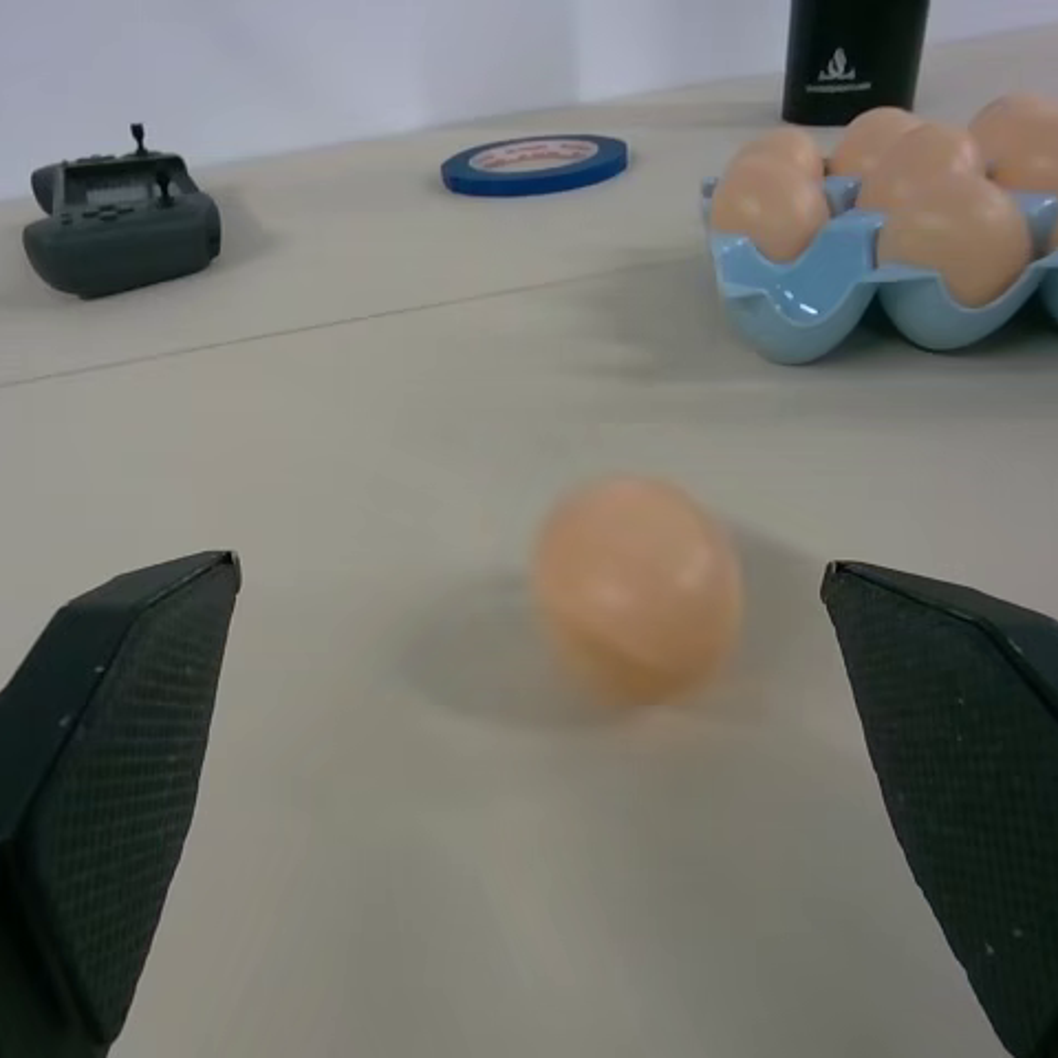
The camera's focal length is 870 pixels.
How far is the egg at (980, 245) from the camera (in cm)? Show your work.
Physical size ≈ 4.1 cm
Edges: (902, 205), (1025, 268)
Size in pixels = √((1025 − 902)² + (268 − 205)²) = 138 px
Depth = focal length × physical size ÷ size in pixels = 870 × 4.1 ÷ 138 = 25.8 cm
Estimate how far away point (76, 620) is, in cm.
7.5
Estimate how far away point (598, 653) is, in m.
0.142
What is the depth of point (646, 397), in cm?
26.7
